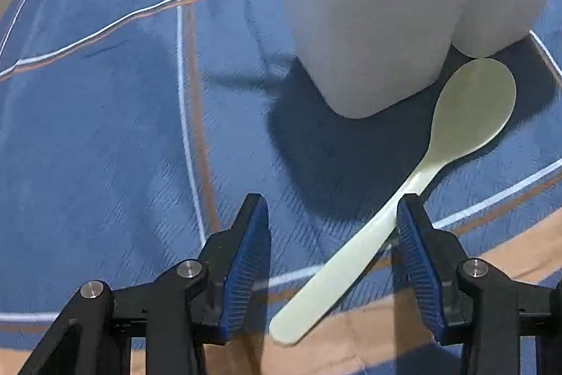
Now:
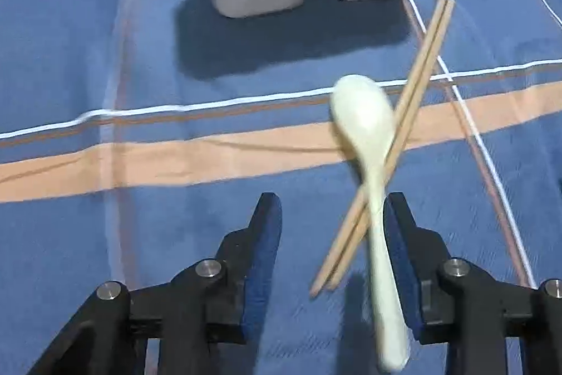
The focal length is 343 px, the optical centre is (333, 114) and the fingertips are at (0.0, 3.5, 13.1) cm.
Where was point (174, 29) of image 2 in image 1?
[270, 146]
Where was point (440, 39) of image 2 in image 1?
out of view
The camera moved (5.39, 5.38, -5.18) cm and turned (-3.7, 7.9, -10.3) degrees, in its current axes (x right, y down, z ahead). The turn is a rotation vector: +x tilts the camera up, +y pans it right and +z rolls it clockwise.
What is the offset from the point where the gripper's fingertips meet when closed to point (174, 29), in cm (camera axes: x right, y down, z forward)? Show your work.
Match in image 1: (270, 146)
Lens distortion: too large to triangulate
Depth by eye ≈ 20.7 cm
Right of the camera ≈ -10.7 cm
Down from the camera ≈ -5.7 cm
Offset = (right, down, depth) − fingertips = (-10.7, -5.7, 20.7) − (0.0, 3.5, 13.1) = (-10.7, -9.2, 7.6) cm
Between the fingers? no
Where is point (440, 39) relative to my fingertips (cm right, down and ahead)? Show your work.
Match in image 1: out of view, so can't triangulate
Depth by eye ≈ 24.4 cm
Right of the camera ≈ 8.0 cm
Down from the camera ≈ -5.6 cm
Offset = (right, down, depth) − fingertips = (8.0, -5.6, 24.4) − (0.0, 3.5, 13.1) = (8.0, -9.1, 11.3) cm
Between the fingers? no
